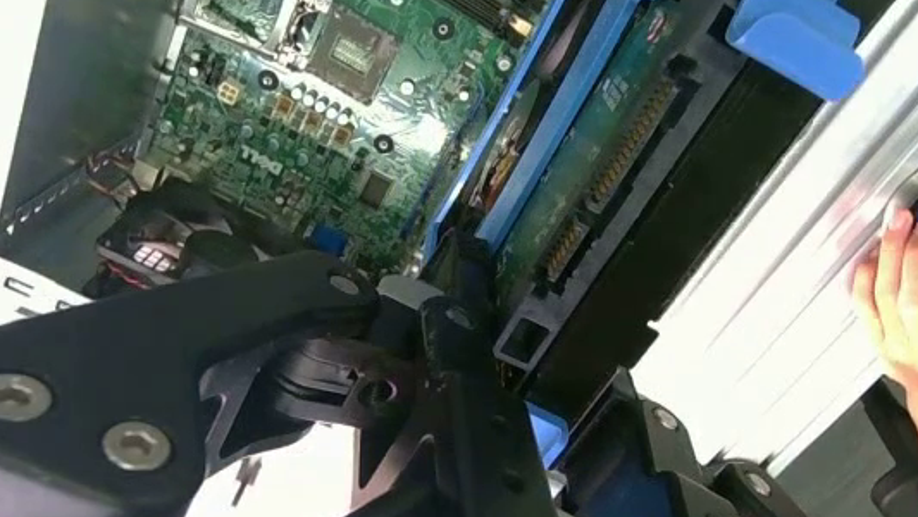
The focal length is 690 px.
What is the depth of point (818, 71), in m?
0.09
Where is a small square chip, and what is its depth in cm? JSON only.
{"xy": [353, 54], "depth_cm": 38.4}
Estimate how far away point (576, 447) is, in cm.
12.9
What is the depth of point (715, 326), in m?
0.50
